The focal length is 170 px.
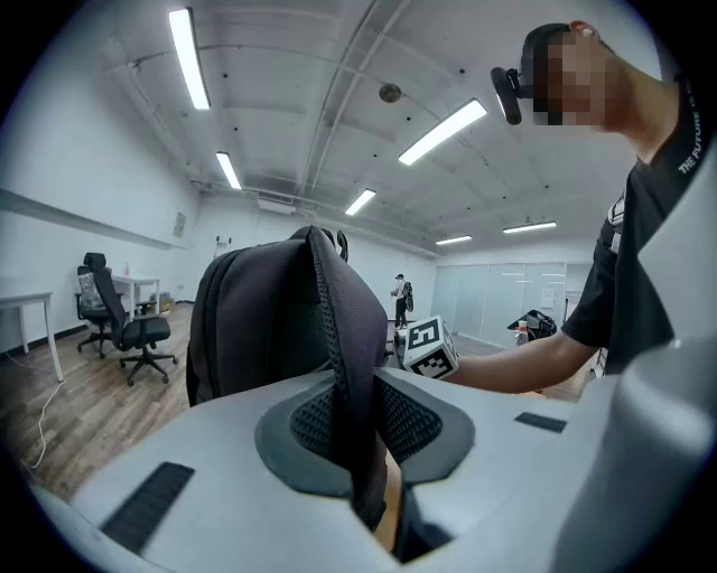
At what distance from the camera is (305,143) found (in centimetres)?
234.8

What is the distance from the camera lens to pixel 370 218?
4.845 meters

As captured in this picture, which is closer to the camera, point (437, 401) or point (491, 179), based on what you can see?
point (437, 401)

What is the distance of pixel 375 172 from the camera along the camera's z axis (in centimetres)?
338.8

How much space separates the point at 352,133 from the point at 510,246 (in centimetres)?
509.6

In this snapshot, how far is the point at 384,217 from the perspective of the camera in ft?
16.941

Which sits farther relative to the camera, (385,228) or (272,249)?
(385,228)

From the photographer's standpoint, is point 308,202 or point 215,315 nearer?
point 215,315

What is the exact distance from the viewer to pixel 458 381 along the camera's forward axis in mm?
247

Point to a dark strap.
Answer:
(351, 379)

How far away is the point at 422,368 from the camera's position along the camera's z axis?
0.220m

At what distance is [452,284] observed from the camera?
5596 mm

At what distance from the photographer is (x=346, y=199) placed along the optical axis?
4553 mm

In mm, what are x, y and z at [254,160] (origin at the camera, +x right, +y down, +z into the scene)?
(-2227, -2683, 2782)

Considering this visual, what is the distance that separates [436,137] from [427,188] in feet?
8.292

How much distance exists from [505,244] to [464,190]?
7.479 feet

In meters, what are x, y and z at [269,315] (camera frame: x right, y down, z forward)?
(-0.079, 0.026, 0.138)

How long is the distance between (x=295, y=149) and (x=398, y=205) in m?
3.204
